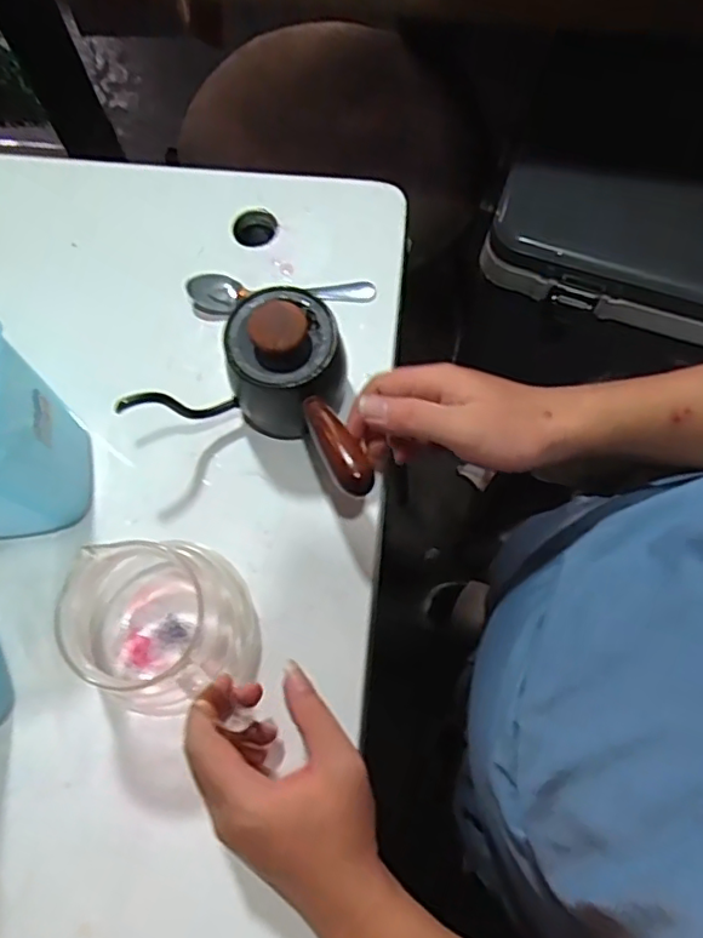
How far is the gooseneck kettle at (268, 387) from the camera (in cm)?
43.9
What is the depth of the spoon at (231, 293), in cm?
50.9
